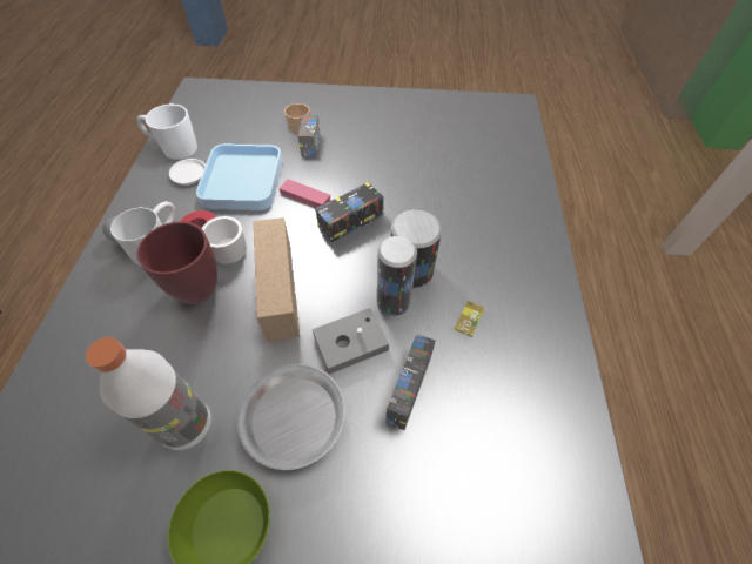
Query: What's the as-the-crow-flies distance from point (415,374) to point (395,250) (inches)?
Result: 6.4 inches
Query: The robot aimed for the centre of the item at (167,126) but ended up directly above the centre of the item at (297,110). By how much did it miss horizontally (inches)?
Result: 9.8 inches
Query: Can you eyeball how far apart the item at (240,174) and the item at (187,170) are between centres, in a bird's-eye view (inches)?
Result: 4.3 inches
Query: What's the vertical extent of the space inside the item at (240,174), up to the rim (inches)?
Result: 0.8 inches
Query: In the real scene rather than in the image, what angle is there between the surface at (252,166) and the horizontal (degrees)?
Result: 0°
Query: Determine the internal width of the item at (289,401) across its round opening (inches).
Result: 5.3 inches
